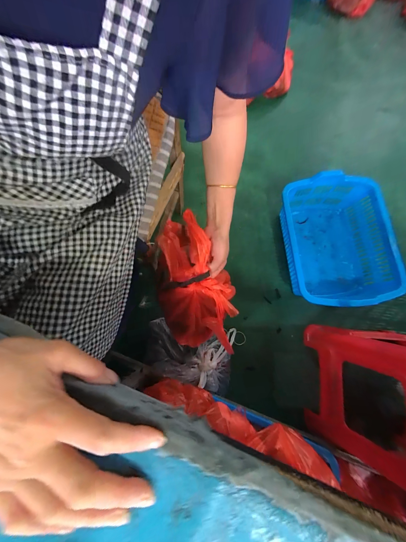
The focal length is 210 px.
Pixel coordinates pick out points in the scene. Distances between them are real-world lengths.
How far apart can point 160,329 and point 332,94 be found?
6.025 ft

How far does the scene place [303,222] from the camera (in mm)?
1026

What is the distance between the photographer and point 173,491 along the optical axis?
0.16 metres

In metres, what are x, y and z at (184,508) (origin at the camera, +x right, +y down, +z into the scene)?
(-0.013, 0.171, 0.155)

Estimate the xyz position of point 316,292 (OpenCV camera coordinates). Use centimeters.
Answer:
(49.7, 9.0, 91.1)

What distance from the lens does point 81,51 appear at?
14.8cm

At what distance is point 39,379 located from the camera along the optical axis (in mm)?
150

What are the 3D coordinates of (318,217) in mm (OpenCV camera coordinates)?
(568, -264, 1027)

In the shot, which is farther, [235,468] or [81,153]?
[81,153]

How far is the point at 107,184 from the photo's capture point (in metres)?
0.34

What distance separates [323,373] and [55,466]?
87.7 centimetres

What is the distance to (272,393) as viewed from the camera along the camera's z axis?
839mm

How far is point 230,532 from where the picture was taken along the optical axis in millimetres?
153

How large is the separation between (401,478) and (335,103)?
1.87 meters

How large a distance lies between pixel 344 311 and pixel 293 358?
12.91 inches

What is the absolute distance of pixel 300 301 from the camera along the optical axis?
0.94m

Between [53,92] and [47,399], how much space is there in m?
0.22

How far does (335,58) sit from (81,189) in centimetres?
206.3

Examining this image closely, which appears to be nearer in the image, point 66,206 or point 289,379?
point 66,206

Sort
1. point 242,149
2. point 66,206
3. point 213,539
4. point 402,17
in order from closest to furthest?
1. point 213,539
2. point 66,206
3. point 242,149
4. point 402,17

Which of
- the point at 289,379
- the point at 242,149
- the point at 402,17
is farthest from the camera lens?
the point at 402,17

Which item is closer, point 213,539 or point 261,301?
point 213,539

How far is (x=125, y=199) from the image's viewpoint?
365 mm
